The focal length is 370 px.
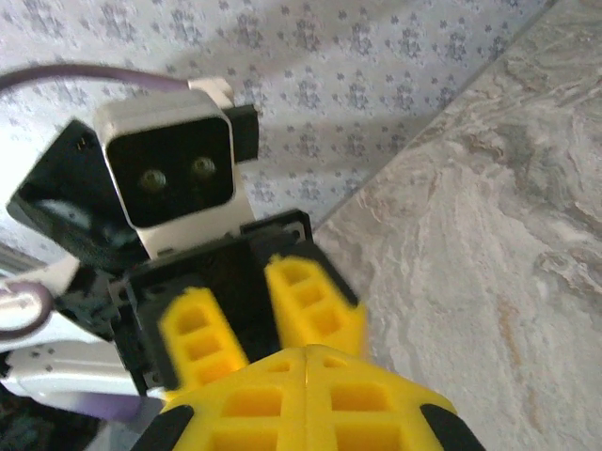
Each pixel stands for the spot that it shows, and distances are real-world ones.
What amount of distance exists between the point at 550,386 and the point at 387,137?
47.5cm

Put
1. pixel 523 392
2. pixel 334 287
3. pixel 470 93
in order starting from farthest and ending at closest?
1. pixel 470 93
2. pixel 523 392
3. pixel 334 287

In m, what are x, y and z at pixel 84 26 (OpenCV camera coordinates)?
(-0.287, -0.262, 0.478)

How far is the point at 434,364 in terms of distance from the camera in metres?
0.38

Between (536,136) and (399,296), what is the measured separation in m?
0.26

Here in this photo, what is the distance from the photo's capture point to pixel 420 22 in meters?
0.58

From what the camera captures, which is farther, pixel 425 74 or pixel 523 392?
pixel 425 74

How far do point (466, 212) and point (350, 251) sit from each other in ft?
0.59

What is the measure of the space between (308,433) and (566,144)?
1.571ft

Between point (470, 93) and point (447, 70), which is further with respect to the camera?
point (447, 70)

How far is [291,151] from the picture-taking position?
0.64 meters

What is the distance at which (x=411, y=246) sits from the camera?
19.19 inches

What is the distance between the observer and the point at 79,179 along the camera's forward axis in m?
0.19

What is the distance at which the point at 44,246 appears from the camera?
2.066 ft

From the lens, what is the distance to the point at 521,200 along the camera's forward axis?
413 millimetres

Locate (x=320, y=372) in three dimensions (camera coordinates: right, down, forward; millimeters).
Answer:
(4, 30, 76)

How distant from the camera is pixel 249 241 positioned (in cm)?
16.1

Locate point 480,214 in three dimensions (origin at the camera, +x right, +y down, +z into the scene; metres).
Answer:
(0.214, -0.014, 0.440)

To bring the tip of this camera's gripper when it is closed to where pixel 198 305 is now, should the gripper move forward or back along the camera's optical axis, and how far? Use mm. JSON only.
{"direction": "forward", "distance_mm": 38}

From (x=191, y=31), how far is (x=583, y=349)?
58.0cm

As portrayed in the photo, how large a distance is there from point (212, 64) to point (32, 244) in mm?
435

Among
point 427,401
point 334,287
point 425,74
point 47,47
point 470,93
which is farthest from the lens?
point 425,74

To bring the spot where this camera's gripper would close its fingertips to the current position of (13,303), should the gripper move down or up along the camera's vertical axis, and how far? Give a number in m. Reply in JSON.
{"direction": "down", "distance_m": 0.027}

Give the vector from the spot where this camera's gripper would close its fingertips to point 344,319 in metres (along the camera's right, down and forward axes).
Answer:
(0.014, -0.003, 0.033)

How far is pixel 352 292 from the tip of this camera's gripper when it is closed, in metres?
0.05

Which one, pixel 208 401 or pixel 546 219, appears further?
pixel 546 219

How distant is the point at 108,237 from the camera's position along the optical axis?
0.20 metres
